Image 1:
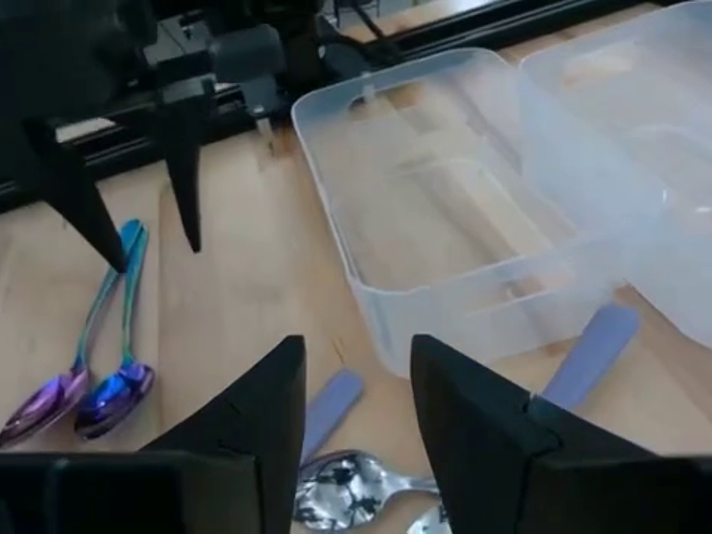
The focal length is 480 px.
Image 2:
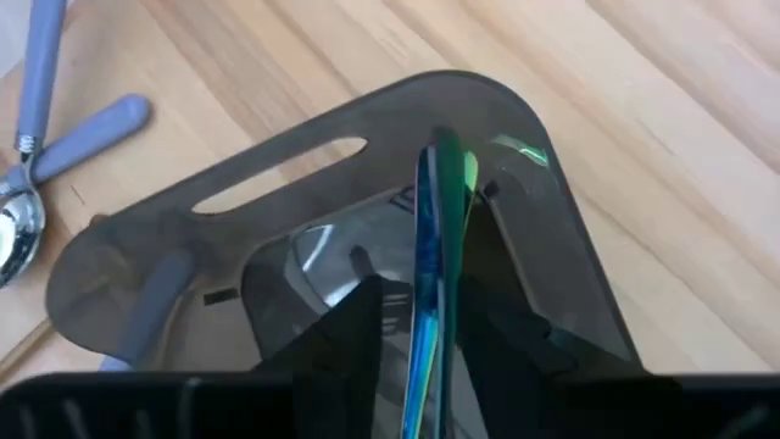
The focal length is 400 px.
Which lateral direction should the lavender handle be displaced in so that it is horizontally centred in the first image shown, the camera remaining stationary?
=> left
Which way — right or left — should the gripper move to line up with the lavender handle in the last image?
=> left
